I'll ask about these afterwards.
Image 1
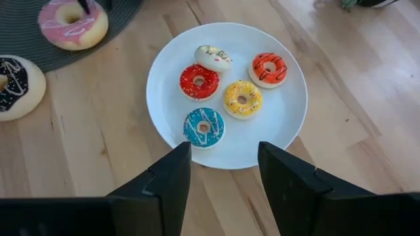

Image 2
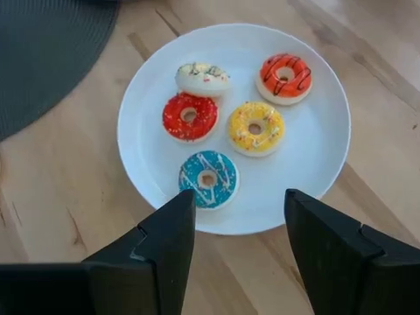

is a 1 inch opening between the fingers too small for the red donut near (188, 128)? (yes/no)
Yes.

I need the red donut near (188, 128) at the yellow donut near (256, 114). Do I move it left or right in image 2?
Right.

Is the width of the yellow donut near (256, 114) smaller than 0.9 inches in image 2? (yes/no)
No.

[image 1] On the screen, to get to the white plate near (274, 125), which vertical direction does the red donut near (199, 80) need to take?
Down.

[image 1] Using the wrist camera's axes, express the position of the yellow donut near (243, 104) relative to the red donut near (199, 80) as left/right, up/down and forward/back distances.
Right by 2.2 inches, down by 1.2 inches, back by 0.3 inches.

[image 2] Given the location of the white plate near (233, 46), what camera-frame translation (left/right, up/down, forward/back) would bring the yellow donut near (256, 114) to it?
Left by 0.7 inches, up by 2.8 inches, forward by 1.5 inches.

